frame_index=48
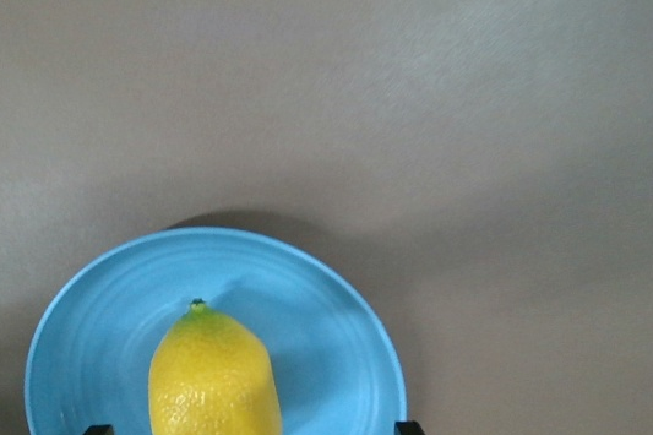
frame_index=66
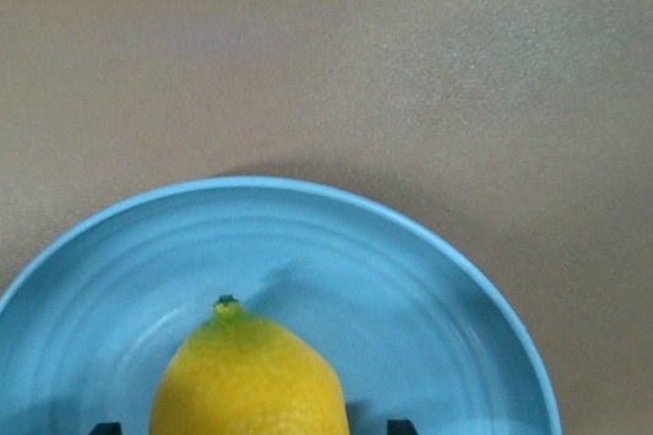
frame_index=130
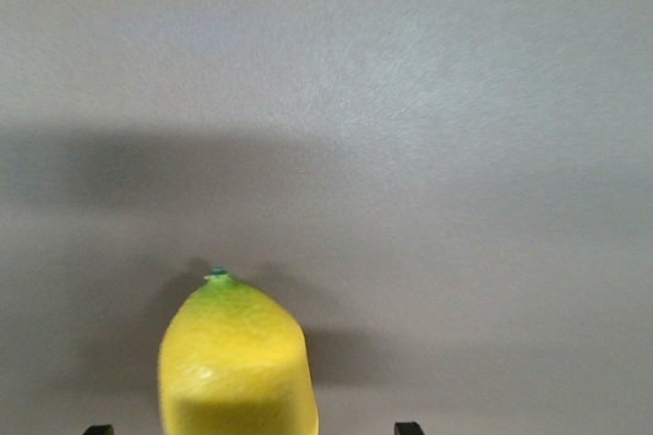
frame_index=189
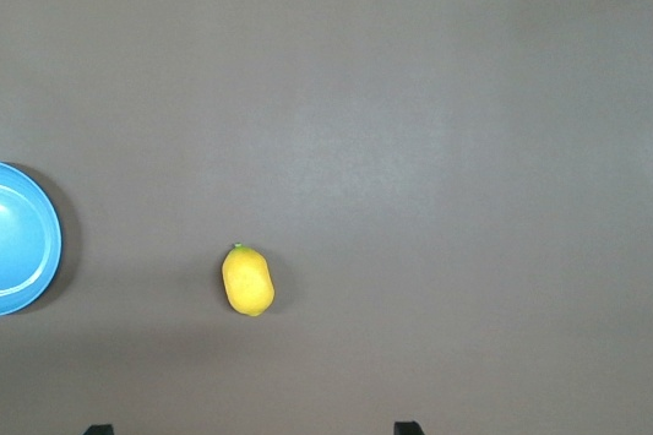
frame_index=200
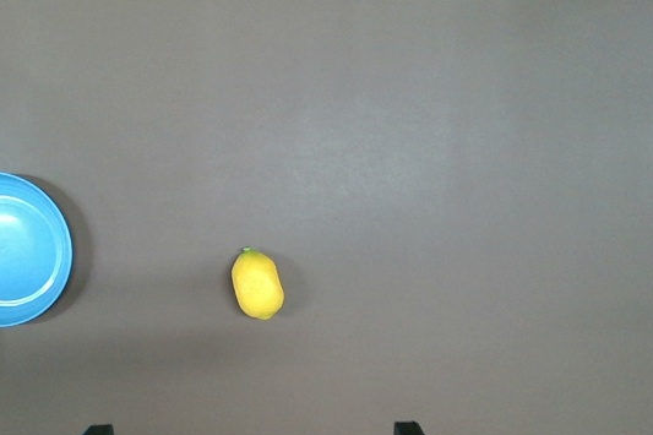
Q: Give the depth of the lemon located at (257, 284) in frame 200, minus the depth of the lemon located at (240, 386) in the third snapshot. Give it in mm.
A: 411 mm.
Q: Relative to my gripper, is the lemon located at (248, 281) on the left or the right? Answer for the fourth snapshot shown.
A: Left.
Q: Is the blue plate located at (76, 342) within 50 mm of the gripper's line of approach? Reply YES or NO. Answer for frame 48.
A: NO.
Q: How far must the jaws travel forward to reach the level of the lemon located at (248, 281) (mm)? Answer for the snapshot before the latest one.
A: 402 mm.
